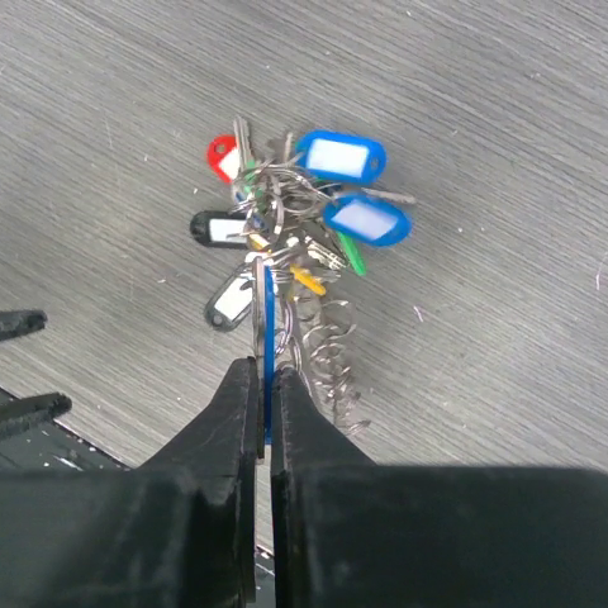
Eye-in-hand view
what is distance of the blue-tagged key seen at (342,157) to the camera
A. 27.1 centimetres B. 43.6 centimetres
A. 27.1 centimetres
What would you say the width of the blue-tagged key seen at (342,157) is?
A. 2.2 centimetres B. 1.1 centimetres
A. 2.2 centimetres
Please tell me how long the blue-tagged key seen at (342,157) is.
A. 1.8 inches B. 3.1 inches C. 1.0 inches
A. 1.8 inches
